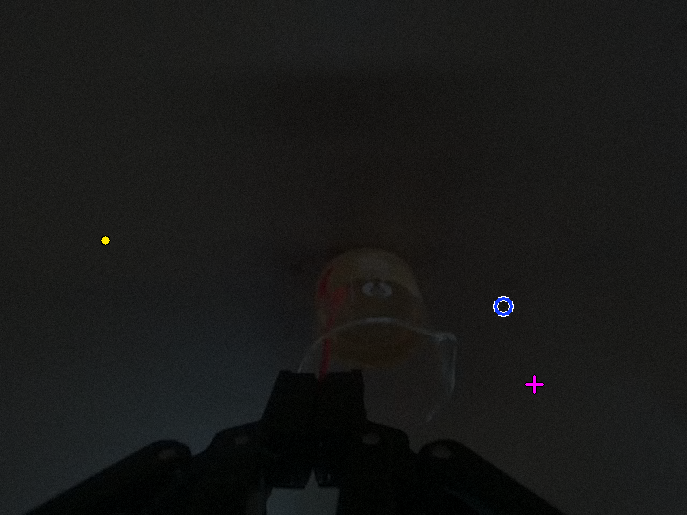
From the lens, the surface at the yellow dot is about 0.270 m away.
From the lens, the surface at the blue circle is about 0.301 m away.
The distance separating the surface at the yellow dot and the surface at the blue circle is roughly 0.278 m.
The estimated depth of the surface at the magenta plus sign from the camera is 0.341 m.
